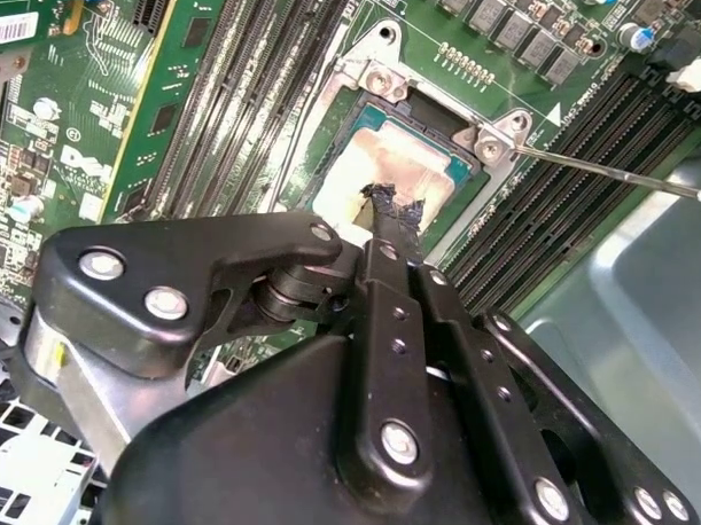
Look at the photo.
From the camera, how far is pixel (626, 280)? about 17.4 centimetres
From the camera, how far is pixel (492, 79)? about 15.3 centimetres
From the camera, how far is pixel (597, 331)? about 17.3 centimetres
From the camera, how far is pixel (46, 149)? about 17.0 centimetres
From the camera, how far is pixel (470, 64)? about 15.0 centimetres
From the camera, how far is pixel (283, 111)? about 15.9 centimetres
